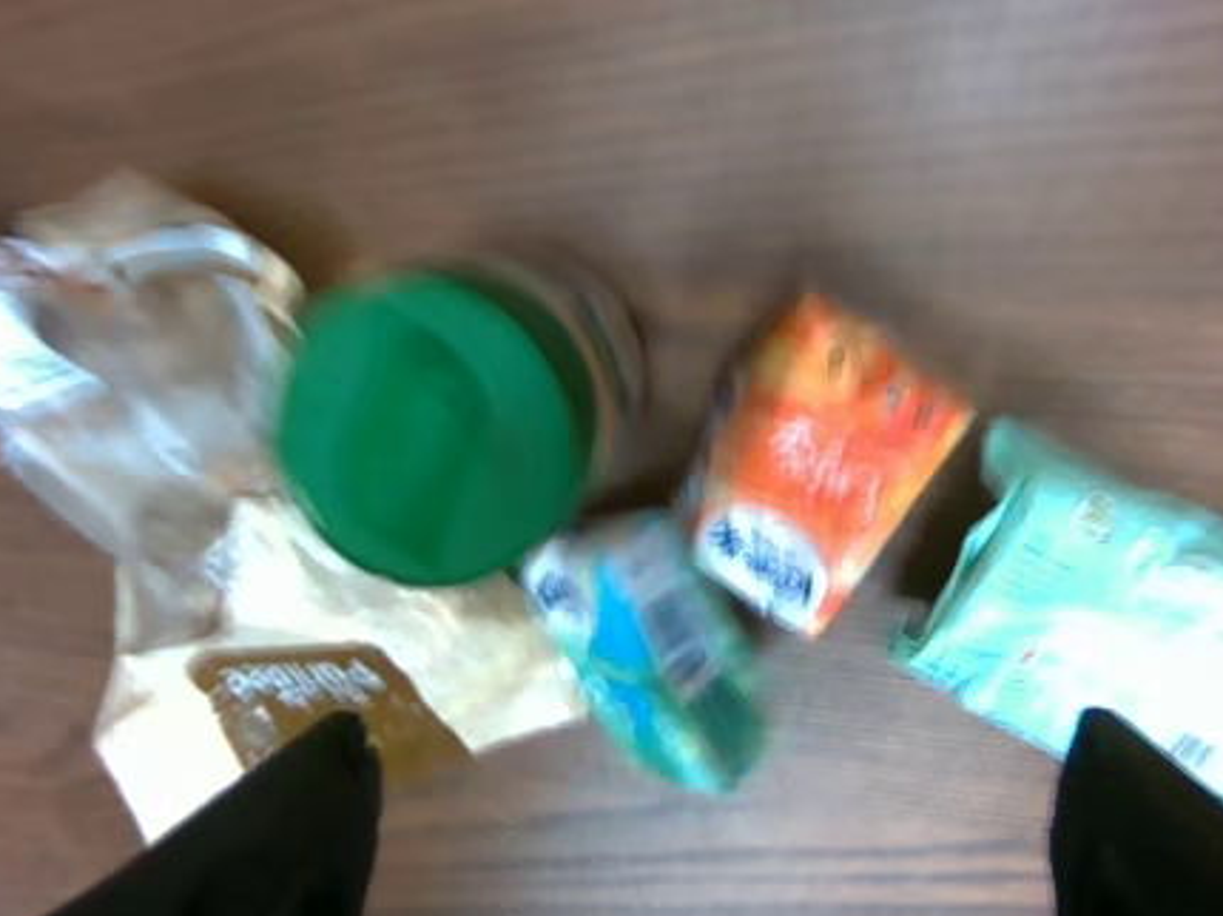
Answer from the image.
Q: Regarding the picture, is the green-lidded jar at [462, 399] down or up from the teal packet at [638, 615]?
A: Up
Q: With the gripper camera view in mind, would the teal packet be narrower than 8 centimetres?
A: Yep
